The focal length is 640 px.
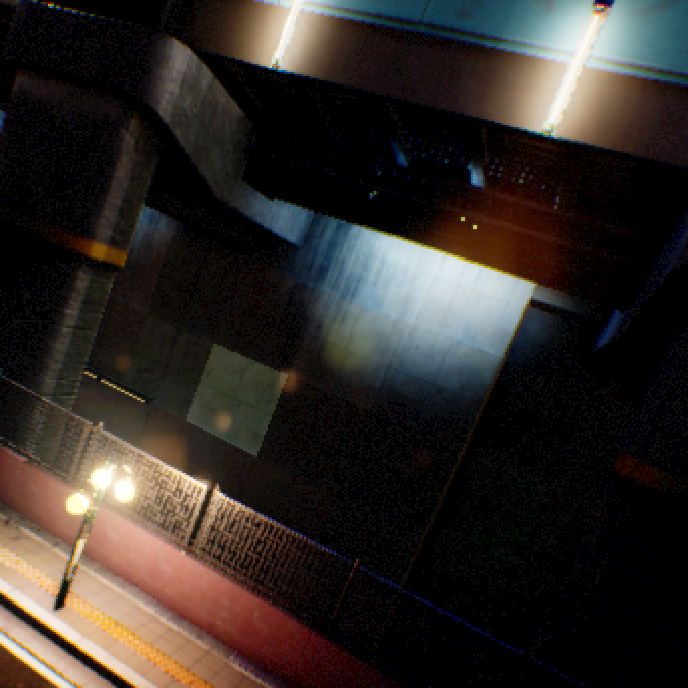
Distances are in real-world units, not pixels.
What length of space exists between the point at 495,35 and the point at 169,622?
11.0m

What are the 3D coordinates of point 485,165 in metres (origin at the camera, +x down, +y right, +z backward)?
(-3.57, 2.76, -14.24)

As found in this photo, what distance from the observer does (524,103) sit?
11444mm

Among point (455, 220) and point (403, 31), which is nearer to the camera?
point (403, 31)

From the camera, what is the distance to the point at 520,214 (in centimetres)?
1473

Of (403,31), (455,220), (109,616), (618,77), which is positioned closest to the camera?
(109,616)

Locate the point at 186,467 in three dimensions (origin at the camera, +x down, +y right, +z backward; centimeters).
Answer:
(452, -580, -2235)

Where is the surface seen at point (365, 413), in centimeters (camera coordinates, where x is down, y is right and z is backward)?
(231, 53, -2080)

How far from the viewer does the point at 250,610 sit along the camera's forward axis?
31.6 ft

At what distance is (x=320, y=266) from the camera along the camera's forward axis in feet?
70.5

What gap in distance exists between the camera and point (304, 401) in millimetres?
21355

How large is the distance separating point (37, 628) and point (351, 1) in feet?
38.6

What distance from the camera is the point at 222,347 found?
22.3 metres

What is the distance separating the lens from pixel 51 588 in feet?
30.1

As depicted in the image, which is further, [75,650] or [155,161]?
[155,161]

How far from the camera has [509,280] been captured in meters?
20.0

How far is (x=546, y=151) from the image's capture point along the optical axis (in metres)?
12.6

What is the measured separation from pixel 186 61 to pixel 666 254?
947 centimetres

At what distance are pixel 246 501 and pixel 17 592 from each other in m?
13.2

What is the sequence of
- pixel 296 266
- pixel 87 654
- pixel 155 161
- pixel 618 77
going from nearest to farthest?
pixel 87 654 < pixel 618 77 < pixel 155 161 < pixel 296 266

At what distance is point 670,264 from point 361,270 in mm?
11438

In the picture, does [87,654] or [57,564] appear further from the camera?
[57,564]

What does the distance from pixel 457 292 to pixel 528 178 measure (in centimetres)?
653
